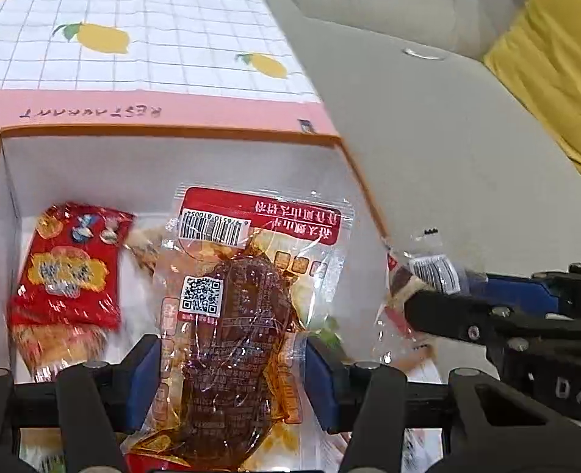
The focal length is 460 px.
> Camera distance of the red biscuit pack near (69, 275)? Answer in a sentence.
I'd say 32.7cm.
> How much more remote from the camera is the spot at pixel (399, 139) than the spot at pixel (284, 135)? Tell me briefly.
About 26.7cm.
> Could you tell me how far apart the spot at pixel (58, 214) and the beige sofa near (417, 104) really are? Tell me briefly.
Just about 59.6cm.
